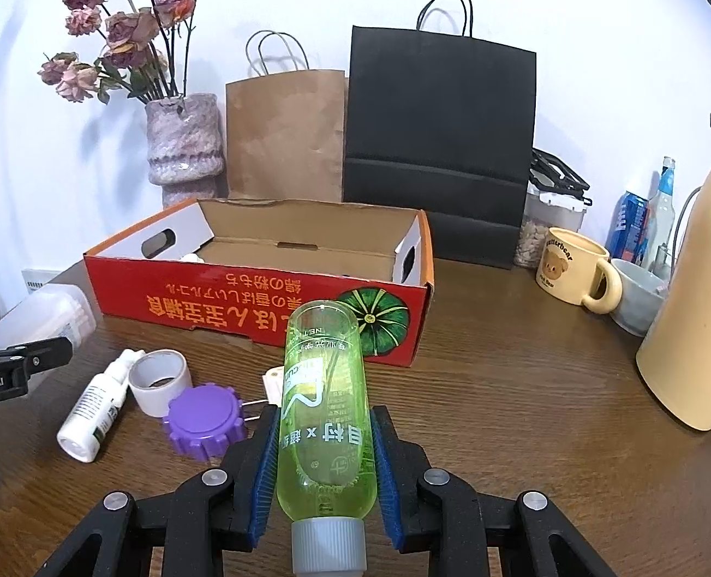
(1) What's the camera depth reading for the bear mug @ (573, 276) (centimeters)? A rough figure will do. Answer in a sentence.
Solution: The depth is 36 cm.
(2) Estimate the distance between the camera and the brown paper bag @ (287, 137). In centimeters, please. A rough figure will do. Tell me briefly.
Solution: 46 cm or so.
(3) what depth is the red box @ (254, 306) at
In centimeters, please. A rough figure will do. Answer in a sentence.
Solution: The camera is 24 cm from the red box @ (254, 306).
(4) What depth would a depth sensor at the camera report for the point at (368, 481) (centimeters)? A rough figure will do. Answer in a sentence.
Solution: I'd say 9 cm.
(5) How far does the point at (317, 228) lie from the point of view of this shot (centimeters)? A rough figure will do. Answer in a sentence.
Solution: The depth is 44 cm.
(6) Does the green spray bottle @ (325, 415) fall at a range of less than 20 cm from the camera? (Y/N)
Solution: Y
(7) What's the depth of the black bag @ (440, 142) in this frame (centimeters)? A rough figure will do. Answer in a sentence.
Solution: It's about 40 cm away.
